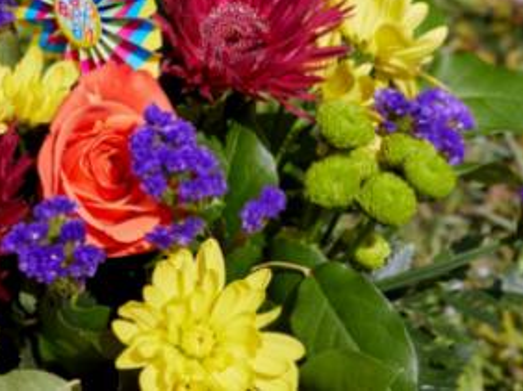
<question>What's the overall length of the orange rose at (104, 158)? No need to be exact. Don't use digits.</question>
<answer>Six centimetres.</answer>
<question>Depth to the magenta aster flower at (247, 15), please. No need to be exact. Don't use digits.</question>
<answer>Sixty-three centimetres.</answer>
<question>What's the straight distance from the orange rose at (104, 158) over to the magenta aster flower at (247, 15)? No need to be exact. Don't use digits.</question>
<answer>Eight centimetres.</answer>
